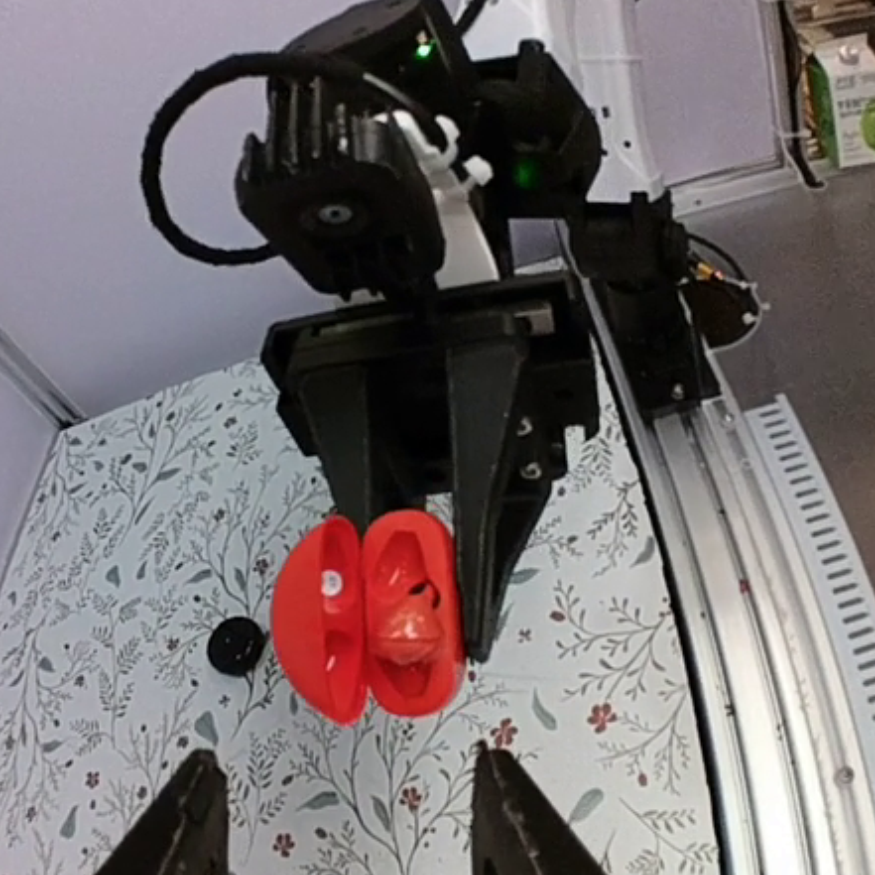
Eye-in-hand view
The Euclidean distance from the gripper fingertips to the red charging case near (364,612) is 2.3in.
